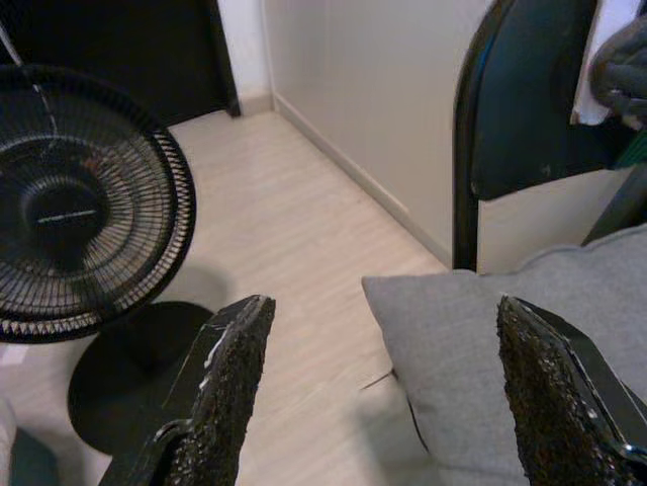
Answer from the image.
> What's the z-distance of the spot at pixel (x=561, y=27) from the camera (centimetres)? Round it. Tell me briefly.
The z-distance from the camera to the spot at pixel (x=561, y=27) is 27 centimetres.
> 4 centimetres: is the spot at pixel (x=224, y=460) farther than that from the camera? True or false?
True
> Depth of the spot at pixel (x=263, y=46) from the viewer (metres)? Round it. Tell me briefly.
Relative to the camera, the spot at pixel (x=263, y=46) sits at a depth of 1.30 metres.
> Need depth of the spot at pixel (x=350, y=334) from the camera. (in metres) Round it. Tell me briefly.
The spot at pixel (x=350, y=334) appears at a camera distance of 0.89 metres.
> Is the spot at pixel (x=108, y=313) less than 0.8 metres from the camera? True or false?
True
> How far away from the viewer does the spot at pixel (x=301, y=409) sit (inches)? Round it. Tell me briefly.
The spot at pixel (x=301, y=409) appears at a camera distance of 31 inches.
